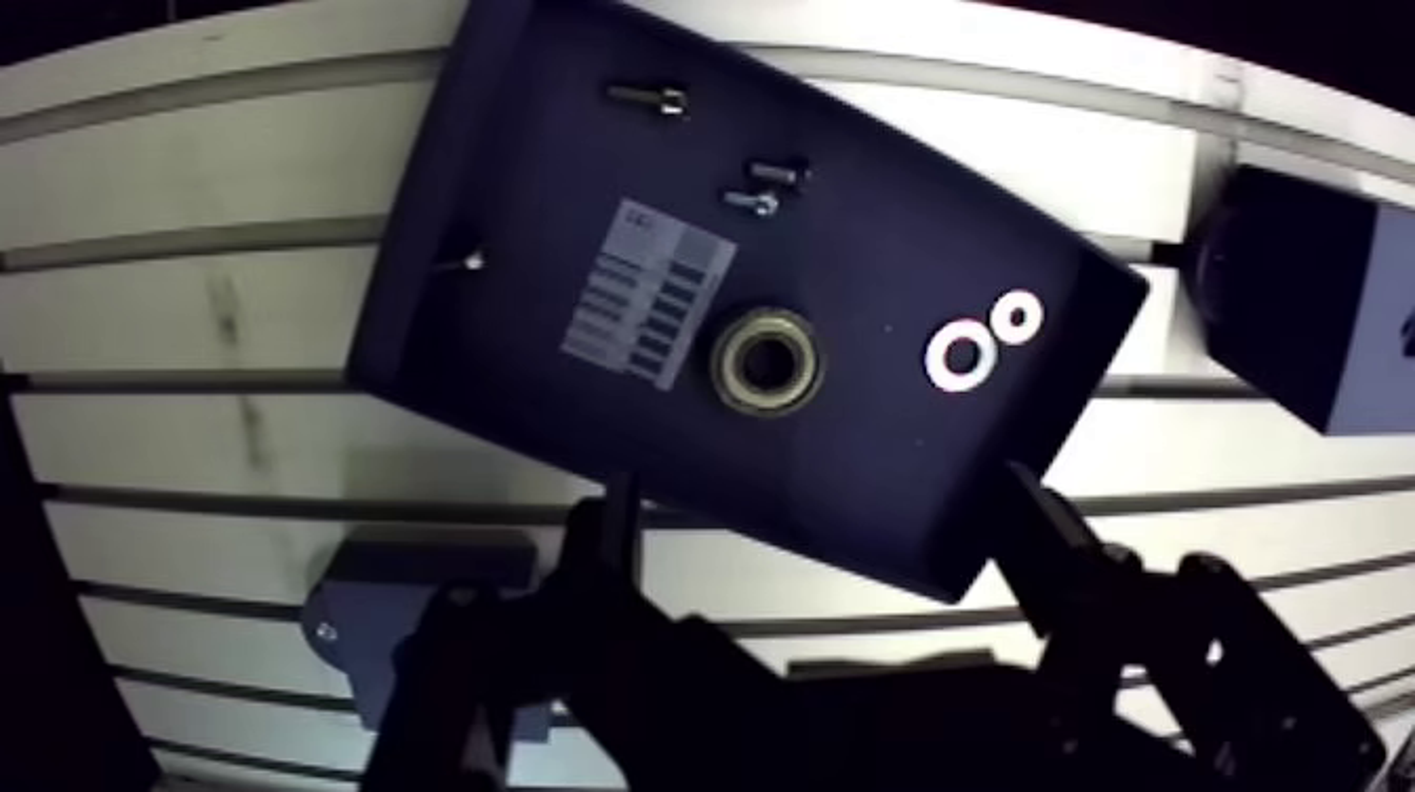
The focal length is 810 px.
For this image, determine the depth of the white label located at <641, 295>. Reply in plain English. The white label located at <641, 295> sits about 23.7 cm away.
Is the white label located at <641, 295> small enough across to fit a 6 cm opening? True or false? true
